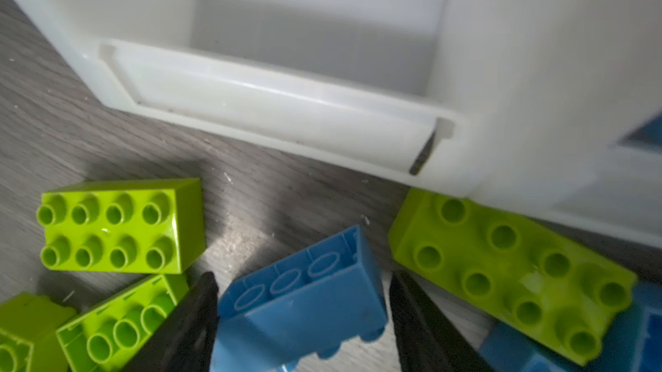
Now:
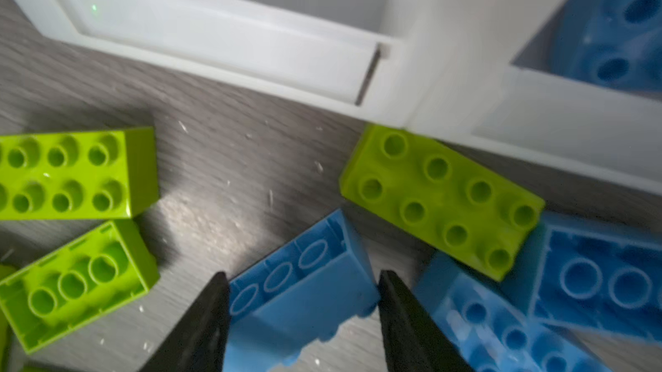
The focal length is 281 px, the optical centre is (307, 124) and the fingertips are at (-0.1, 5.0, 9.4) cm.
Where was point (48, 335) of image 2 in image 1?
out of view
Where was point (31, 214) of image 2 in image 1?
[91, 267]
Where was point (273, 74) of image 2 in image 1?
[321, 143]
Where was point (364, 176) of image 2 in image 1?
[419, 243]
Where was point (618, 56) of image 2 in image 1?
out of view
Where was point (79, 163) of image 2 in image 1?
[134, 220]
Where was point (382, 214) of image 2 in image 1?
[441, 284]
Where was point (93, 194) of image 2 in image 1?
[146, 251]
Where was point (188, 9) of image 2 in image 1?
[242, 86]
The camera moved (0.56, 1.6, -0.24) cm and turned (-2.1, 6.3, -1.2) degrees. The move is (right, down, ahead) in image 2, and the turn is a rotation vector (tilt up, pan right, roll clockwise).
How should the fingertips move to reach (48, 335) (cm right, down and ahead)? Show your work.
In image 1: out of view, so can't triangulate
Estimated depth ~ 12.1 cm
Right of the camera ~ -11.2 cm
Down from the camera ~ 8.6 cm
From the fingertips = (right, down, depth) - fingertips = (-11.2, 8.6, 12.1) - (-0.1, 5.0, 9.4) = (-11.1, 3.6, 2.7) cm
Between the fingers? no
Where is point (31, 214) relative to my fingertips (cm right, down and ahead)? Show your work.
In image 1: (91, 267)
Lens distortion: small
Without the rotation = (91, 267) rotated by (2.1, -6.3, 1.2) degrees = (39, 262)
Shift in y = 262 - 214 = 48 px
Pixels from centre = 262 - 124 = 138 px
Depth = (focal length * move down - pixels from centre * move ahead) / shift = (281 * 1.6 - 138 * (-0.24)) / 48 = (449.6 - (-33.12)) / 48 = 482.72 / 48 = 10.1 cm
Right of the camera ~ -9.9 cm
Down from the camera ~ 3.0 cm
From the fingertips = (right, down, depth) - fingertips = (-9.9, 3.0, 10.1) - (-0.1, 5.0, 9.4) = (-9.8, -2.0, 0.7) cm
Between the fingers? no
